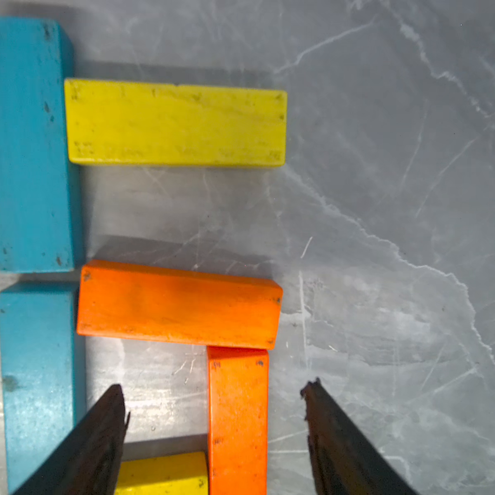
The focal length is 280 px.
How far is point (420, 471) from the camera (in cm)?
17.5
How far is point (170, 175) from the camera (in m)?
0.131
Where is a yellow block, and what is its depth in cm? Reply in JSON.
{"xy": [132, 122], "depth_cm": 11.2}
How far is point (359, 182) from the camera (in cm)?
14.4
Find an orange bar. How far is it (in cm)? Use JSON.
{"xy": [143, 303], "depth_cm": 12.3}
